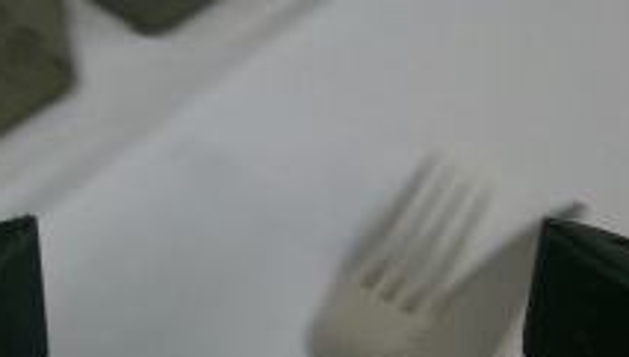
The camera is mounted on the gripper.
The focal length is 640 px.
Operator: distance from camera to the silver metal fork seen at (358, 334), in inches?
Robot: about 6.2 in
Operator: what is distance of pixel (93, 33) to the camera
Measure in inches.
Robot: about 8.8 in
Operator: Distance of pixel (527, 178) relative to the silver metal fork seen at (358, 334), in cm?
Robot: about 8.0 cm
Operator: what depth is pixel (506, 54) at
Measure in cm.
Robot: about 24.4 cm
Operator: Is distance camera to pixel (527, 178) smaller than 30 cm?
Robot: yes
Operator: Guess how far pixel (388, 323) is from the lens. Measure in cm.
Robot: about 16.2 cm
